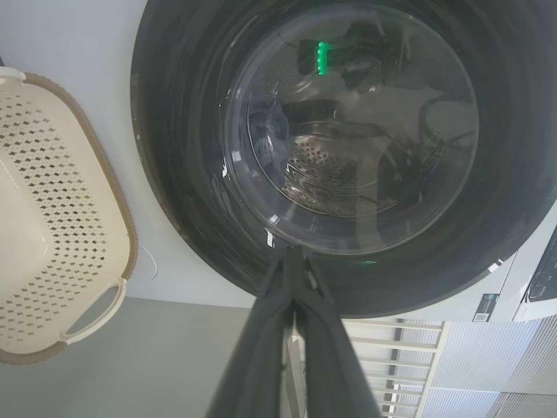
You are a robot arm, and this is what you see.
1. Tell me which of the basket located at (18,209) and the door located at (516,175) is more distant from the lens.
the basket
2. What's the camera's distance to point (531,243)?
325 mm
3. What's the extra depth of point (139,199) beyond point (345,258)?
61 mm
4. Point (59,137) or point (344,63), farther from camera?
point (59,137)
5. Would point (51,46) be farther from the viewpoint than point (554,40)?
yes
